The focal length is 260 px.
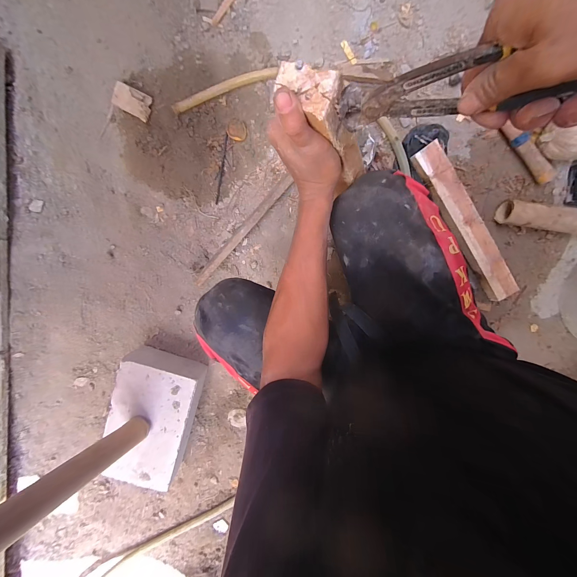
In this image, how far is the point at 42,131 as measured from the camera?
0.66m

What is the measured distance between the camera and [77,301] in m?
0.72

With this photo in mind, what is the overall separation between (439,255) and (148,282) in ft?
2.29

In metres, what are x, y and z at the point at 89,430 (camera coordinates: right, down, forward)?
(-0.608, 0.435, 0.784)

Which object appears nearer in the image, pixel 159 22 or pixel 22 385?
pixel 159 22

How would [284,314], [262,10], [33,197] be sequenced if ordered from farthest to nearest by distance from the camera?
1. [33,197]
2. [262,10]
3. [284,314]

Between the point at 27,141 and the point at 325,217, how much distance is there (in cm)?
84.8

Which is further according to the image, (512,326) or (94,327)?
(94,327)

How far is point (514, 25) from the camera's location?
5.40 inches

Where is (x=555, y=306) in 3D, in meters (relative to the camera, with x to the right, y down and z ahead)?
(0.667, 0.046, 0.641)

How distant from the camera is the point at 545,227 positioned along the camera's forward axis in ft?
1.94

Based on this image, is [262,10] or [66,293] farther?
[66,293]

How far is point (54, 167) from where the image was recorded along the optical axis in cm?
67.8

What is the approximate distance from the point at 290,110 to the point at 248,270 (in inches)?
19.47

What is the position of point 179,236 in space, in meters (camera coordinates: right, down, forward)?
(-0.294, -0.139, 0.691)

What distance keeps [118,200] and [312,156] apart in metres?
0.65

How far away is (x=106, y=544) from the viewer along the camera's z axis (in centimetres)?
80.7

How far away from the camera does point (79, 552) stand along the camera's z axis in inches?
31.53

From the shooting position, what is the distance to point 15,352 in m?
0.71

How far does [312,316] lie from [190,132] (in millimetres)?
613

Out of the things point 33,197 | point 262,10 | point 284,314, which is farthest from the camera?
point 33,197

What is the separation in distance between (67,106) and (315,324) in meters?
0.86

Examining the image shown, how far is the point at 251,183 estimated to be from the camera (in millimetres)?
661
